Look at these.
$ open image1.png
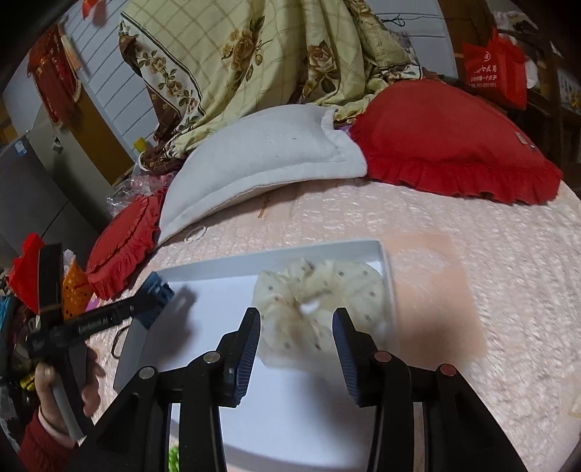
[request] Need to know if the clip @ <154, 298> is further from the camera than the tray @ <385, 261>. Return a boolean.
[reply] true
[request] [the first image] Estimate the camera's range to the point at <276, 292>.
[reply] ~20.3 centimeters
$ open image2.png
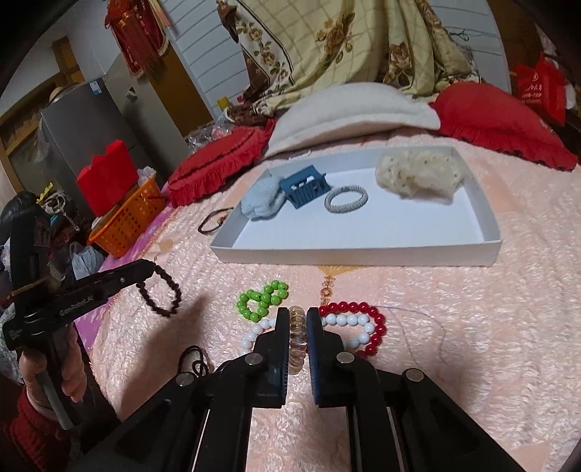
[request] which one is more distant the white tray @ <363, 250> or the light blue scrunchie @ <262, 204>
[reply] the light blue scrunchie
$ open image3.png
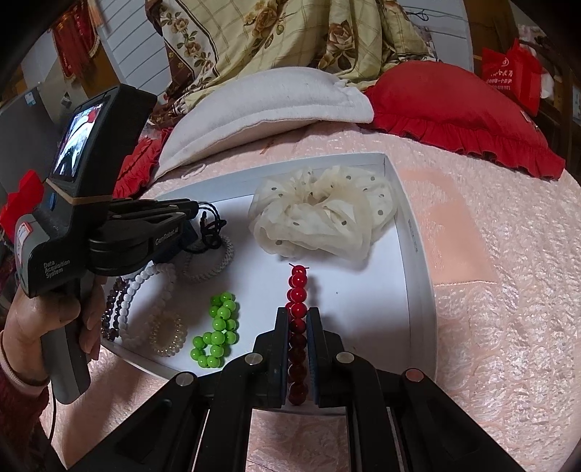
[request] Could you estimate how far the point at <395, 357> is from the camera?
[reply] ~11.5 centimeters
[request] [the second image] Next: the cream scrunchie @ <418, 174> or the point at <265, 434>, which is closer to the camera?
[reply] the point at <265, 434>
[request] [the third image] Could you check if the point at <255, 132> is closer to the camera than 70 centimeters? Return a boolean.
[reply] true
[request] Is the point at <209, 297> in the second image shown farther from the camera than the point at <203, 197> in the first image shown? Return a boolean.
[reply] false
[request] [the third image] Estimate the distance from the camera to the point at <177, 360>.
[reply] ~15.0 centimeters
